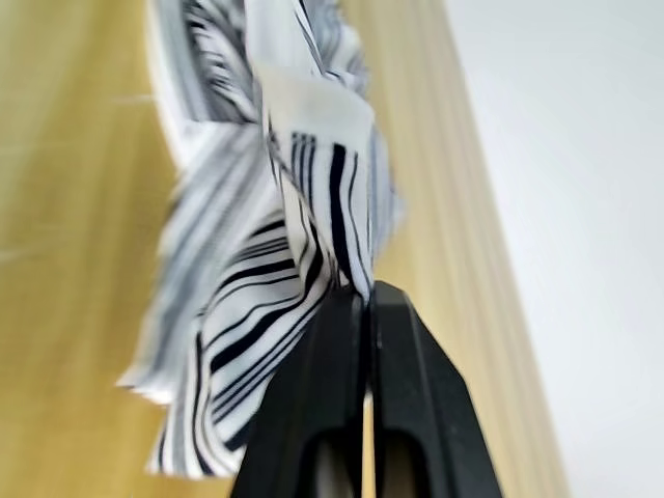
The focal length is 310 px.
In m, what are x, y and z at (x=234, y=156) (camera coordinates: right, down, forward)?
(-0.057, -0.061, 0.173)

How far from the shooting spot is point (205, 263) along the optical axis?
14.8cm

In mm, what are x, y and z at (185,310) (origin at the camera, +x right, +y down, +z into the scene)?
(-67, 19, 137)

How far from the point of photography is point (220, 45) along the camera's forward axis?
0.613 feet

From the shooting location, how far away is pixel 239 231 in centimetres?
15.5

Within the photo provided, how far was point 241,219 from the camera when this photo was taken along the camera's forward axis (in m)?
0.16

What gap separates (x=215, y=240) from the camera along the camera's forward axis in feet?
0.50

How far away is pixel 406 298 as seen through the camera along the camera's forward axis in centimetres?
7.6

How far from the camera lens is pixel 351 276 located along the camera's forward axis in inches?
3.27

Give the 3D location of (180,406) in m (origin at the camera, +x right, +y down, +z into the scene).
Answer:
(-0.062, 0.055, 0.123)

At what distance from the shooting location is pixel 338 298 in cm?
7.6

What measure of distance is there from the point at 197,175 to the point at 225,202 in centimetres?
2.1

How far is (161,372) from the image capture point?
0.418ft
